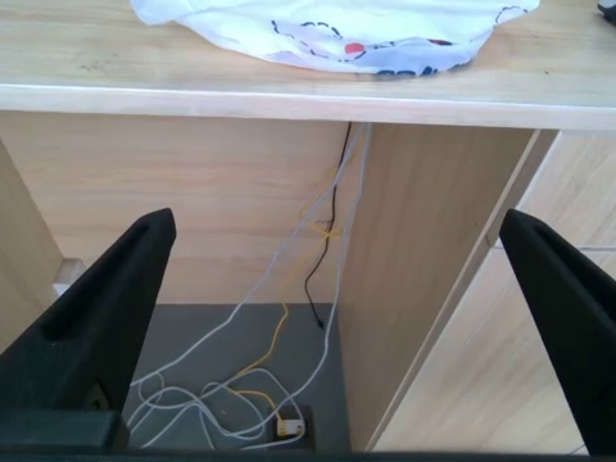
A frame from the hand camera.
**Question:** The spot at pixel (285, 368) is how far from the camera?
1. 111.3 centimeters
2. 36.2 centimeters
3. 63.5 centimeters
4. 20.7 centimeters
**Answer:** 1

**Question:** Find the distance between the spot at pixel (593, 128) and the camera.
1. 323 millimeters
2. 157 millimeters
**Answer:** 1

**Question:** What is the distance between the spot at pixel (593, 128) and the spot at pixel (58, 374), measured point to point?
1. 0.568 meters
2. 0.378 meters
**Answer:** 2

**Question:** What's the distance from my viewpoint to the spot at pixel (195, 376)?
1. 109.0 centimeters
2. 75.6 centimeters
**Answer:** 1

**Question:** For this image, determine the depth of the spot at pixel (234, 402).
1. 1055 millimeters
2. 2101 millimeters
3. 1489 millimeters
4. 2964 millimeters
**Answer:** 1

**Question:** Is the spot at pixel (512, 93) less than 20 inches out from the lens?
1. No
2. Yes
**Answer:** 2

